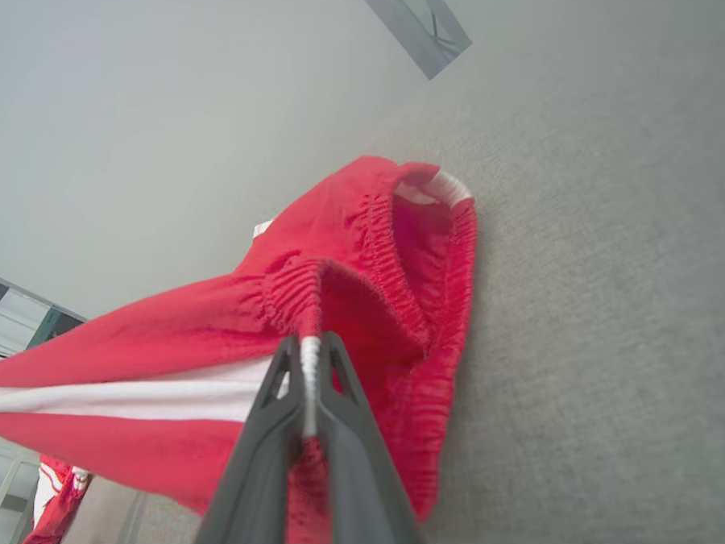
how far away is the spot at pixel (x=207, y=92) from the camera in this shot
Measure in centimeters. around 59.5 centimeters
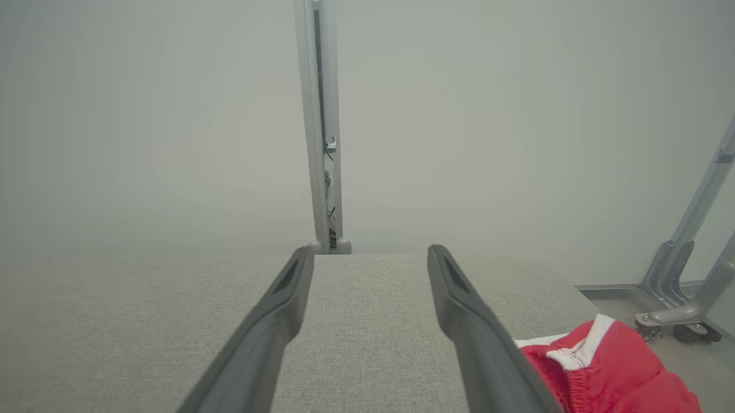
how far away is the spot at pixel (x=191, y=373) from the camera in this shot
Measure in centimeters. around 23.8 centimeters
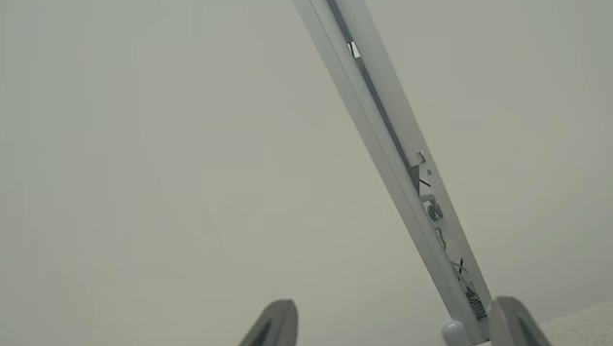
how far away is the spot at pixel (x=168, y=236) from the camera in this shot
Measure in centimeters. around 75.2 centimeters
